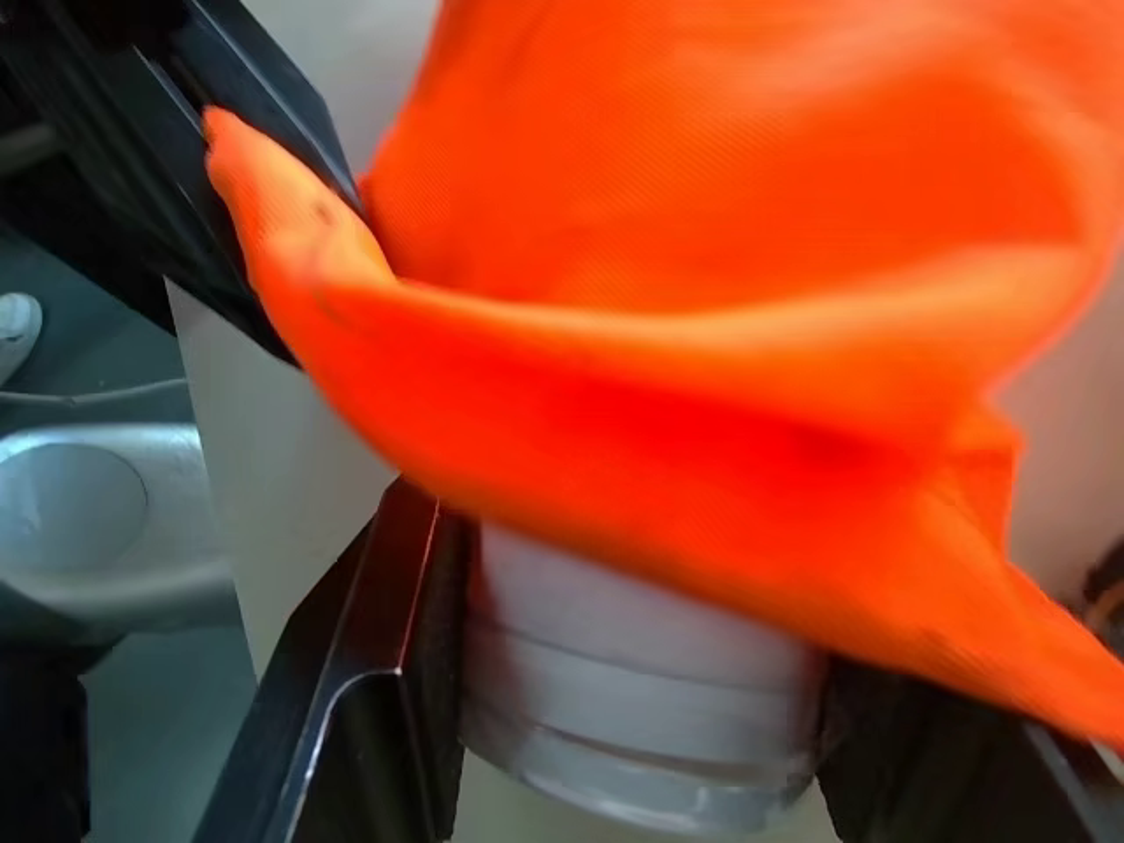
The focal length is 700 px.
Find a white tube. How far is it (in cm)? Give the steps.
Position in the image: (641, 694)
Endpoints: (466, 641), (812, 768)
Apparent size = sqrt((812 - 466)**2 + (768 - 641)**2) = 369 px
Actual size ~ 3.7 cm
Distance from the camera = focal length * actual size / apparent size = 700 * 3.7 / 369 = 7.0 cm
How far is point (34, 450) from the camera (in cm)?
27.9
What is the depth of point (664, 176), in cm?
6.3
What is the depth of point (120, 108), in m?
0.087
